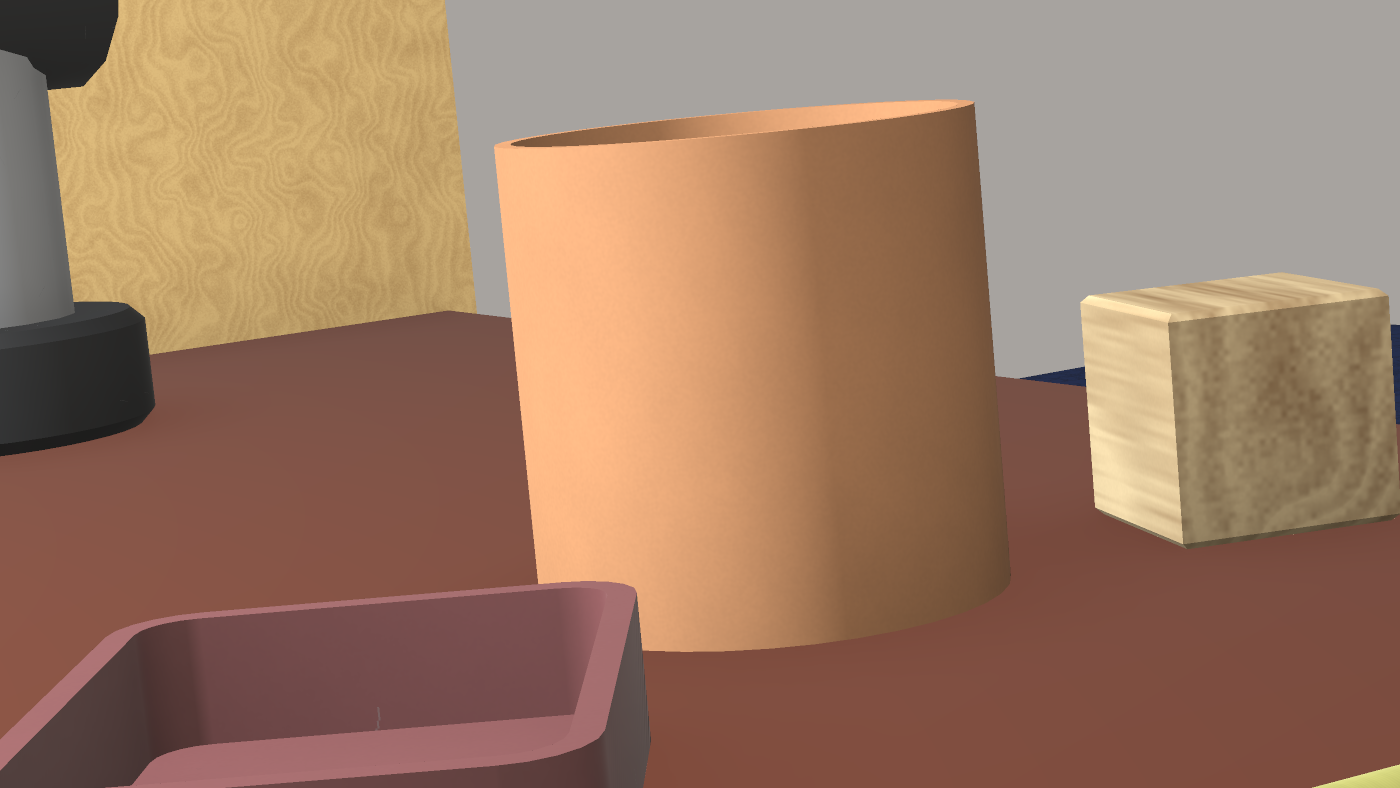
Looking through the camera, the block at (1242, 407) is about twenty-one inches away.
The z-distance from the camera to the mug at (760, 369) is nineteen inches.
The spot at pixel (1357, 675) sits seventeen inches from the camera.
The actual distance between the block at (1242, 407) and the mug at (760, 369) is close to four inches.
